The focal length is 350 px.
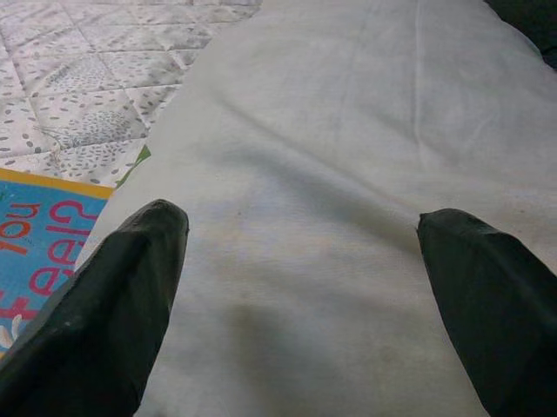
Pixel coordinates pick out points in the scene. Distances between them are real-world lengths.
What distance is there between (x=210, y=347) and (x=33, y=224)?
0.719 feet

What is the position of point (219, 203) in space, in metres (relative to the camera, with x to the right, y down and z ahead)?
(-0.024, 0.000, 0.146)

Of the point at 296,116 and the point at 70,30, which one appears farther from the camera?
the point at 70,30

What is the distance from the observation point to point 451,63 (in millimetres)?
185

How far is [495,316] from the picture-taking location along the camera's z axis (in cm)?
6.8

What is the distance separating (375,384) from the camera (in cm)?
11.1

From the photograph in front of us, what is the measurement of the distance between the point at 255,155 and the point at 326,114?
3.9cm

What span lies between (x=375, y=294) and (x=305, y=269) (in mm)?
25

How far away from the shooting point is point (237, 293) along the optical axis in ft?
0.418

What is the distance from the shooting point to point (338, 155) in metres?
0.142

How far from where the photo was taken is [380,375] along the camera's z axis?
11.1cm

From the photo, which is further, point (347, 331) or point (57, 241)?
point (57, 241)

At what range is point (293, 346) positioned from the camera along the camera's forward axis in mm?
118

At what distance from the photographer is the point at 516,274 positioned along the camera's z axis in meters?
0.064

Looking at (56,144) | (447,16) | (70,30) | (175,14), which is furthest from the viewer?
(175,14)

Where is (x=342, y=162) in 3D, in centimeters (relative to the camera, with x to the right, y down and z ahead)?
(2.5, -1.7, 13.9)

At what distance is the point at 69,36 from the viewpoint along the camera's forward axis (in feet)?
1.619

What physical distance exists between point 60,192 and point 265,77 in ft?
0.677

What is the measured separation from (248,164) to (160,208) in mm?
63

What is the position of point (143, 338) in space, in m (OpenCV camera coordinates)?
(-0.027, 0.027, 0.071)

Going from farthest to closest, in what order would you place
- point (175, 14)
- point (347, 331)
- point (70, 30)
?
point (175, 14) > point (70, 30) > point (347, 331)

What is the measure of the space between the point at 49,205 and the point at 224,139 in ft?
0.652

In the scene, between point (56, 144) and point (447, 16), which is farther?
point (56, 144)
